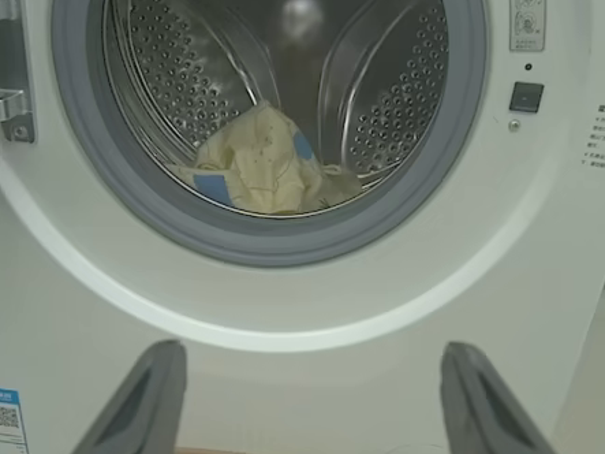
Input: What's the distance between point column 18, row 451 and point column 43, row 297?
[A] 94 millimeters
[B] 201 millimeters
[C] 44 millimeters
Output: [B] 201 millimeters
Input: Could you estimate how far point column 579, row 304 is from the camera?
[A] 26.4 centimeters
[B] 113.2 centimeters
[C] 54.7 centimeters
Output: [C] 54.7 centimeters
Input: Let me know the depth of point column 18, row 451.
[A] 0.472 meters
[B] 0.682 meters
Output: [B] 0.682 meters
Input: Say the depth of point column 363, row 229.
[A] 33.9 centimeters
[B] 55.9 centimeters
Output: [B] 55.9 centimeters
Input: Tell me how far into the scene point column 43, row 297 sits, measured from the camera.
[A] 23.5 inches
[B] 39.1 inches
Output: [A] 23.5 inches
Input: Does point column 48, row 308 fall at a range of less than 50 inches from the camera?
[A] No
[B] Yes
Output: [B] Yes
